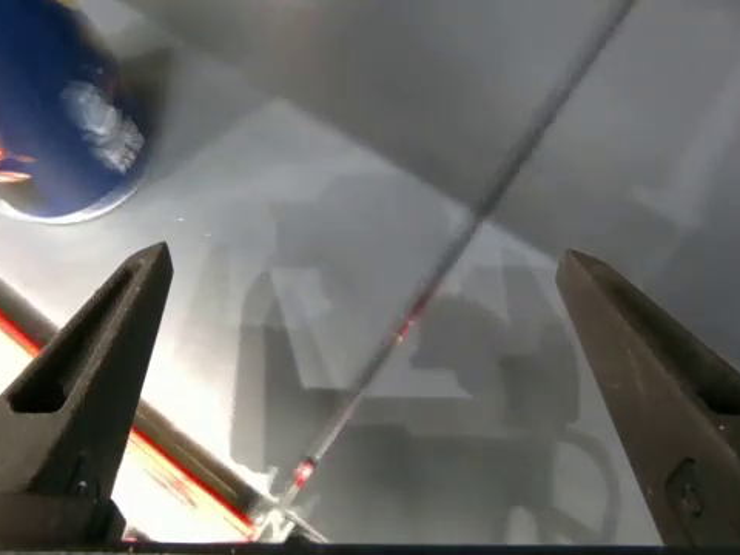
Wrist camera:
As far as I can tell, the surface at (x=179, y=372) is 18.0 cm from the camera.
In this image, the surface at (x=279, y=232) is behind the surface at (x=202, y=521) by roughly 3.5 cm.
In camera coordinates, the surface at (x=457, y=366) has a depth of 18.8 cm.
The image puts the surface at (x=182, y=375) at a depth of 18.0 cm.
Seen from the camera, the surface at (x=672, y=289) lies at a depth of 20.4 cm.
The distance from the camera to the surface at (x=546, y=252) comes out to 20.5 cm.
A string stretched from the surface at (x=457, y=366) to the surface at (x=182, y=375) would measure 10.1 cm.
